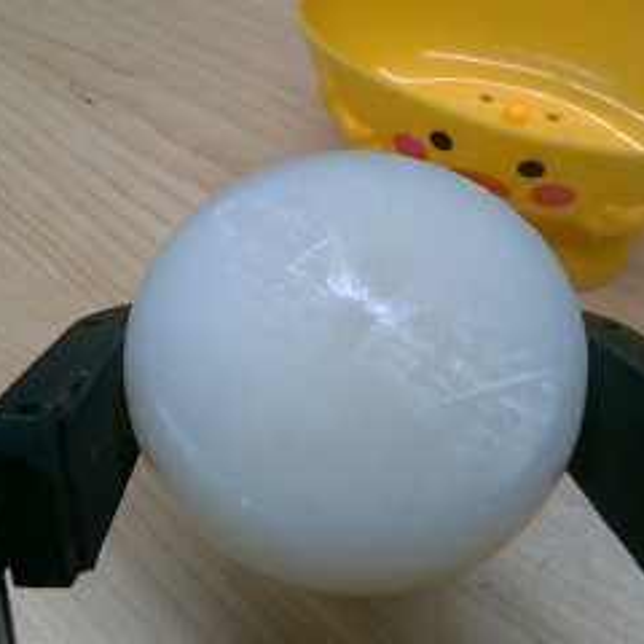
Jaw opening for the ball at (355, 347) (centimeters)? roughly 5.8 cm
Which is nearest the camera out of the shallow yellow plastic bowl at (610, 108) and the ball at (355, 347)? the ball
